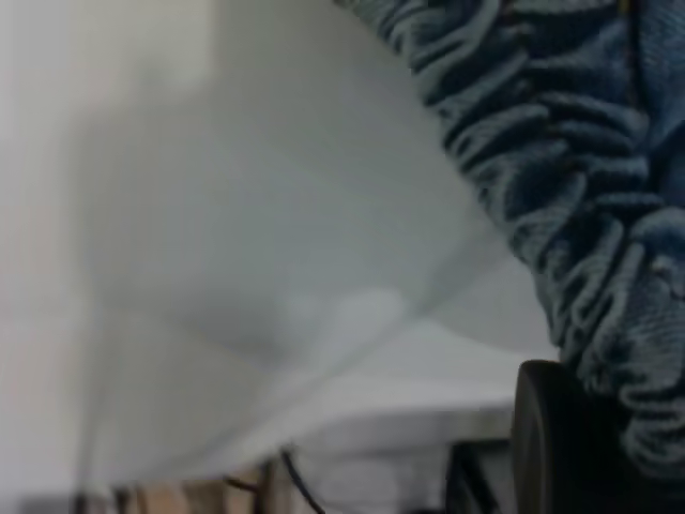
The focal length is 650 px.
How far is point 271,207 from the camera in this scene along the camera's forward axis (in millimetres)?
210

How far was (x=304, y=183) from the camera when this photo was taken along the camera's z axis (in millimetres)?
208

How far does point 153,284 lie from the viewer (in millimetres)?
214

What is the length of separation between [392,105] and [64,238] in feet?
0.356

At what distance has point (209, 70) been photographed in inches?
7.43

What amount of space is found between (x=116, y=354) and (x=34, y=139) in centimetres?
7.5

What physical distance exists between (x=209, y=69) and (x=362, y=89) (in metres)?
0.045

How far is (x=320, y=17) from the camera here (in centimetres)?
18.7

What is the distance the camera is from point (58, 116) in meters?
0.188

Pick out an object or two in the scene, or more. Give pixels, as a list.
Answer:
- gathered elastic waistband [578, 183]

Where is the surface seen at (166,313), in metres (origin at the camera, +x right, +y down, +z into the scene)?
(-0.061, 0.016, 0.219)

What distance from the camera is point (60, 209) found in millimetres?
199

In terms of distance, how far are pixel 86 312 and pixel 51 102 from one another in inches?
2.66

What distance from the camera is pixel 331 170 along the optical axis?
20.8cm

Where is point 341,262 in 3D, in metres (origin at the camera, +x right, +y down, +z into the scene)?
(-0.003, -0.001, 0.222)
